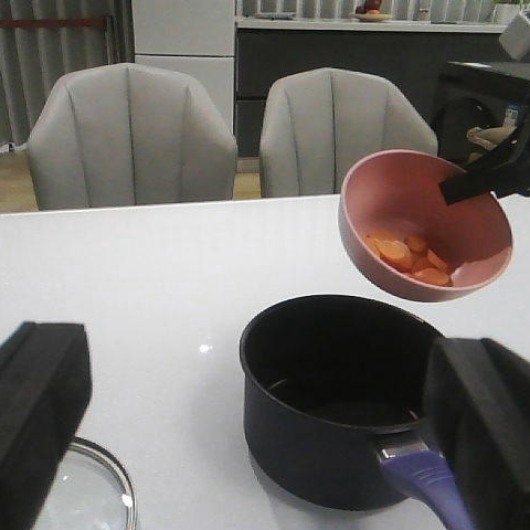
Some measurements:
**Question:** Between the lid at (92, 496) and the pink bowl, what's closest to the camera?
**Answer:** lid

**Question:** Can the hand, opened 310 millimeters, get around the pink bowl?
**Answer:** yes

**Question:** Find the distance between the lid at (92, 496) and the pink bowl at (391, 192). Answer in millimeters.
**Answer:** 329

